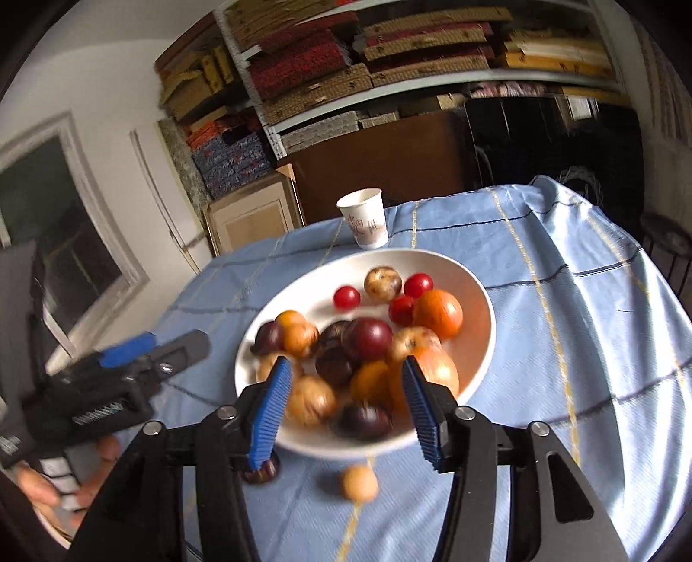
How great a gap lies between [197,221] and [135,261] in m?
0.489

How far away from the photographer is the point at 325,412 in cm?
18.7

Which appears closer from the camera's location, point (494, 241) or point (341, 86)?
point (494, 241)

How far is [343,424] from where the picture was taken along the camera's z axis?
0.155m

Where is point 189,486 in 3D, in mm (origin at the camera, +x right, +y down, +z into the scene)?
(-162, 195, 182)

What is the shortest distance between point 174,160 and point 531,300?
5.866 feet

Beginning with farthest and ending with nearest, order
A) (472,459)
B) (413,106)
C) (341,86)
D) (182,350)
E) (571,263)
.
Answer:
(413,106), (341,86), (571,263), (182,350), (472,459)

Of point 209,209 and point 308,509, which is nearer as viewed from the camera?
point 308,509

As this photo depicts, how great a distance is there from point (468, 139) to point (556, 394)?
1.114 metres

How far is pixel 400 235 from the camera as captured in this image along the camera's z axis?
1.379 feet

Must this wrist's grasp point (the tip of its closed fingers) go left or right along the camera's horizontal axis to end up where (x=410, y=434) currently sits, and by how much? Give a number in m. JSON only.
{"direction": "right", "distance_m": 0.037}

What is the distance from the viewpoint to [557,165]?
0.763 m

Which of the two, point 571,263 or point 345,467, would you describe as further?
point 571,263

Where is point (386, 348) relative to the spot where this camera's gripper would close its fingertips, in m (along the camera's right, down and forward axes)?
(0.027, 0.003, 0.062)

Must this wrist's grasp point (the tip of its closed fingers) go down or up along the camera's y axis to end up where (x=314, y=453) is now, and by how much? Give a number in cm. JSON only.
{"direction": "down", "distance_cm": 7.0}

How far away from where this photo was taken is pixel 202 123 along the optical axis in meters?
1.208

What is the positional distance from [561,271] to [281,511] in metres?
0.358

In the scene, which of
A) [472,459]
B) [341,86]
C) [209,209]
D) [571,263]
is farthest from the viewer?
[209,209]

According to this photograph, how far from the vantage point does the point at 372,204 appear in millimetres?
378

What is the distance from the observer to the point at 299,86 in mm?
927

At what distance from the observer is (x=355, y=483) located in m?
0.143

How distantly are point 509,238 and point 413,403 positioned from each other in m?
0.331

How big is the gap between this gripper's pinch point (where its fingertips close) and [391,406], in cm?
6.6

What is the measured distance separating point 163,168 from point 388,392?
168.3cm

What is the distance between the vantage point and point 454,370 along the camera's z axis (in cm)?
15.6

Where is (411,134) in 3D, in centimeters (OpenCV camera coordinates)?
(27.6, -69.2, 97.9)

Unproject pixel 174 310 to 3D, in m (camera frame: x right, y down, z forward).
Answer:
(-0.384, 0.034, 0.500)
